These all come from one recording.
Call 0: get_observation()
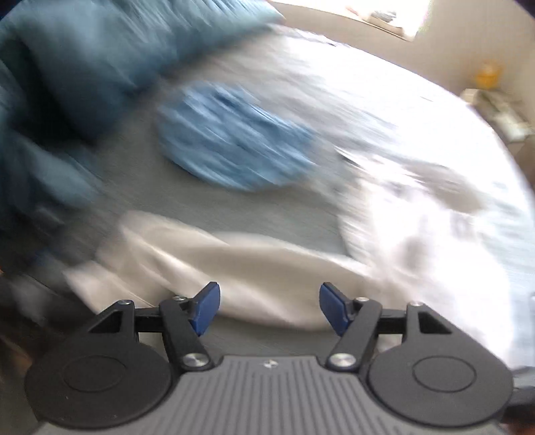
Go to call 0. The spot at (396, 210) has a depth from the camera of 40 centimetres.
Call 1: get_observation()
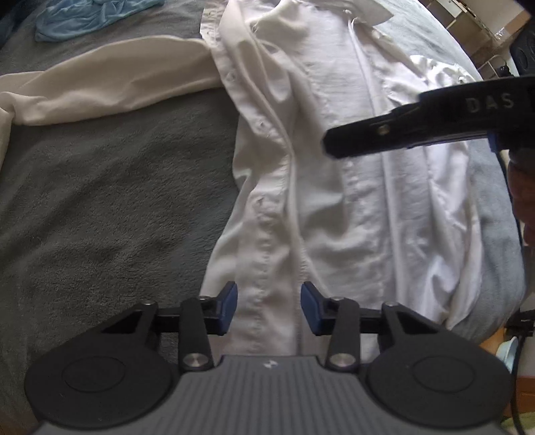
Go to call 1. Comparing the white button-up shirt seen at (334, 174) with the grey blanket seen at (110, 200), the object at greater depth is the white button-up shirt.
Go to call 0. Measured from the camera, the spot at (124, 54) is 27 centimetres away.
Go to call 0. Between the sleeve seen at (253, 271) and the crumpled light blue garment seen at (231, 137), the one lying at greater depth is the crumpled light blue garment.
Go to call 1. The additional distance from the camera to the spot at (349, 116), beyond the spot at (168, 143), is 5 centimetres.
